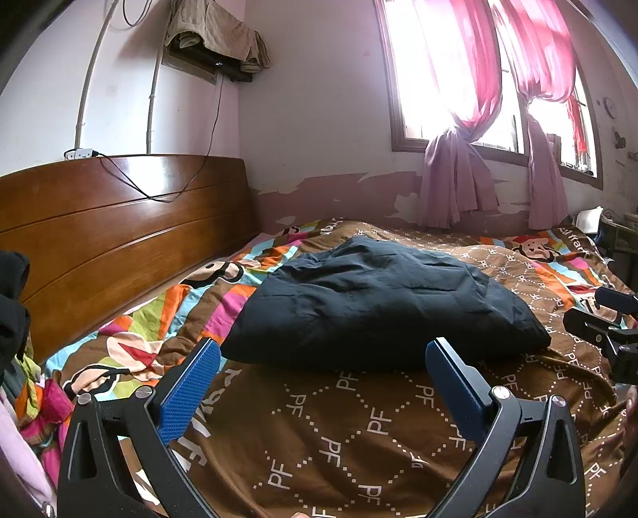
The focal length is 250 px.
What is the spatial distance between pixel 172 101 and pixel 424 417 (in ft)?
4.32

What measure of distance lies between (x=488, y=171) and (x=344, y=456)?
143.3cm

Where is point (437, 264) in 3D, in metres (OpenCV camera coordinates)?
(0.196, -0.007, 0.377)

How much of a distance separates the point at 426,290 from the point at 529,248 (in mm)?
1087

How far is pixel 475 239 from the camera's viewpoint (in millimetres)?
1019

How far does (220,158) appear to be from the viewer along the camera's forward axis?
1064 millimetres

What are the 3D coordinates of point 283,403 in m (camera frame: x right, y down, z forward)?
(-0.047, 0.171, 0.273)

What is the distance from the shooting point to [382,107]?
1.10m

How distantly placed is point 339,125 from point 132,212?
1.11 m

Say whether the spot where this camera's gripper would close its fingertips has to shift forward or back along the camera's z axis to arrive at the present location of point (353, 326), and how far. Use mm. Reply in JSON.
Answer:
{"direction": "forward", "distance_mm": 161}

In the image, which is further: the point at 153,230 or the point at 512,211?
the point at 512,211

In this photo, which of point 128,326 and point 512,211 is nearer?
point 128,326

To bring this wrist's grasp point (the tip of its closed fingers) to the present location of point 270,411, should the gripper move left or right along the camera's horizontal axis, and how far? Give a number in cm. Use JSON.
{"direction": "left", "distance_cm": 6.2}

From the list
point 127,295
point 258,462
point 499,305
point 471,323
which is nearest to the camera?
point 258,462

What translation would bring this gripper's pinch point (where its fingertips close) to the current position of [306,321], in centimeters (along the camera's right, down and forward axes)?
(-1.8, 3.2, 17.5)

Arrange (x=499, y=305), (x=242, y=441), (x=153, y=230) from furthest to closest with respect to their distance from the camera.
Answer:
(x=153, y=230) > (x=499, y=305) > (x=242, y=441)

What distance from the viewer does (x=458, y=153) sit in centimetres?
103.6

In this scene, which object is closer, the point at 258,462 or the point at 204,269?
the point at 258,462

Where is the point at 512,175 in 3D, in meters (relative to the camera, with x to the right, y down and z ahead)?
(1.130, -0.552, 1.026)

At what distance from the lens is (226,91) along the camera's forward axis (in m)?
1.09

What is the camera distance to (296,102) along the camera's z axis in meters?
1.18

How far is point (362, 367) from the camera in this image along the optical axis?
11.55 inches

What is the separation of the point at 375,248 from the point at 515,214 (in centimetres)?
128.9

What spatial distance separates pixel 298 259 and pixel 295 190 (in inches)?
39.28

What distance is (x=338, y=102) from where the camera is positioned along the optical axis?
1.14 metres

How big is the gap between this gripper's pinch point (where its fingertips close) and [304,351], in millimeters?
174

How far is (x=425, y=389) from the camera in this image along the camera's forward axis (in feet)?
0.88
